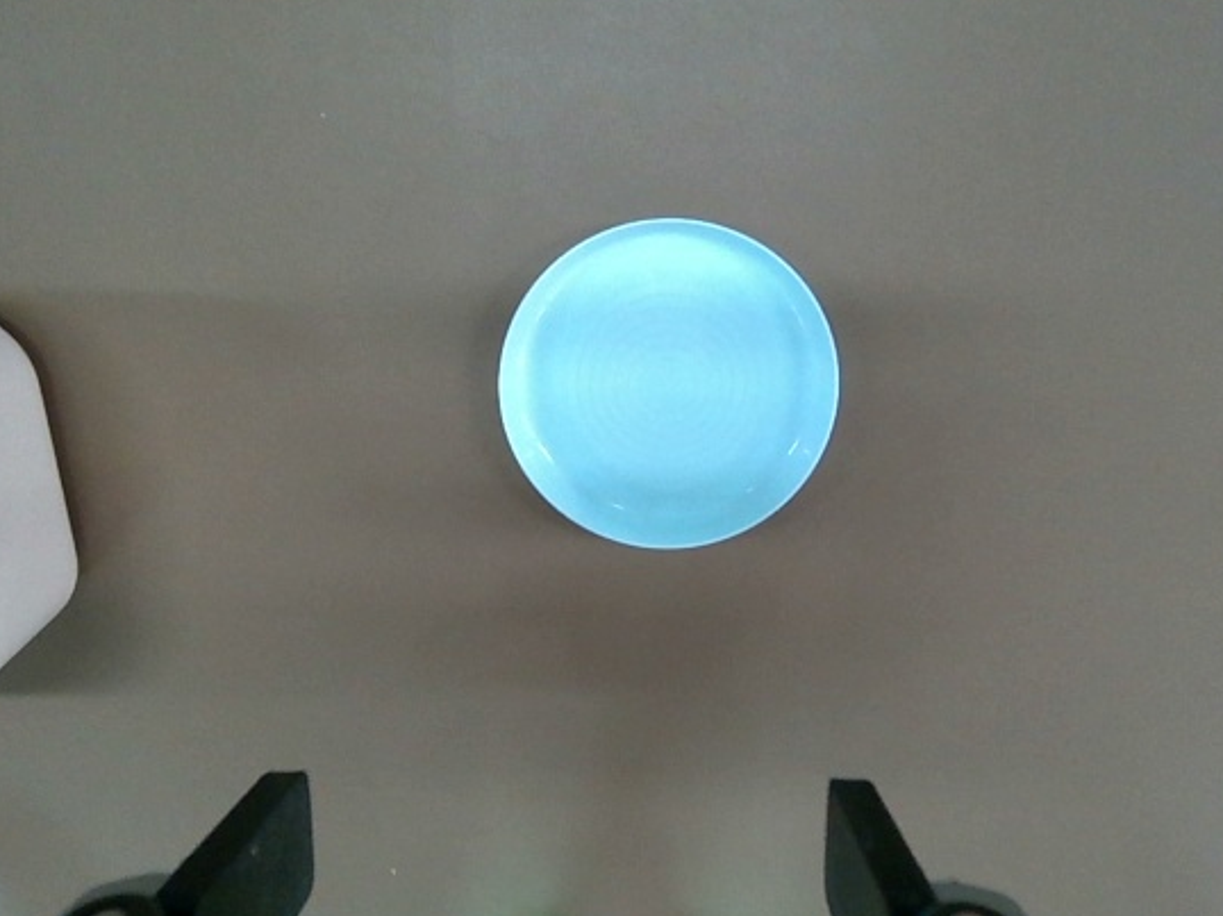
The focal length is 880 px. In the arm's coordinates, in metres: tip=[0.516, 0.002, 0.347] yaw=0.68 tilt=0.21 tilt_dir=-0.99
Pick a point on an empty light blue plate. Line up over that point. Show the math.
Empty light blue plate: pixel (669, 380)
Spot straight below the gripper: (622, 387)
Error right in the image ~ 0.026 m
Error up in the image ~ 0.003 m
Image right, in the arm's axes = (cos(yaw), sin(yaw)) = (cos(0.68), sin(0.68)) = (0.778, 0.629)
Image up, in the arm's axes = (-sin(yaw), cos(yaw)) = (-0.629, 0.778)
Move = error right * image right + error up * image up = 0.026 * (0.778, 0.629) + 0.003 * (-0.629, 0.778) = (0.018, 0.019) m
New position = tip + move = (0.516, 0.002) + (0.018, 0.019) = (0.534, 0.021) m
Length of the move = sqrt(0.018**2 + 0.019**2) = 0.026 m
Lined up before moving (within 0.02 m)? 0.026 >= 0.02, so no
